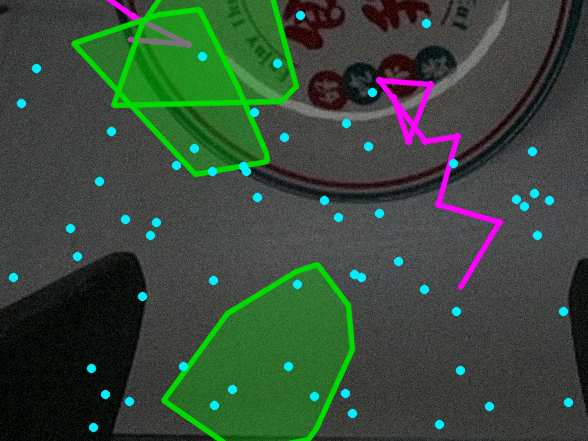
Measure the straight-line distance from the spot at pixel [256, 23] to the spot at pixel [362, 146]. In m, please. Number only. 0.063
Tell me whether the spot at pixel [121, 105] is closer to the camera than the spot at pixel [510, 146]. no
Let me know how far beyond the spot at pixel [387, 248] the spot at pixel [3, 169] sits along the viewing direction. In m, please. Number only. 0.060
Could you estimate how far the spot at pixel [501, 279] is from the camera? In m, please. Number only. 0.325
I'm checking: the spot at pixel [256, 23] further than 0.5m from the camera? no
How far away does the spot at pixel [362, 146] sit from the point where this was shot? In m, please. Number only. 0.319
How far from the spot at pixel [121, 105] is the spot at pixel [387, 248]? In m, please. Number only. 0.130
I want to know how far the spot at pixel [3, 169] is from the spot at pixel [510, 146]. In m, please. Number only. 0.238
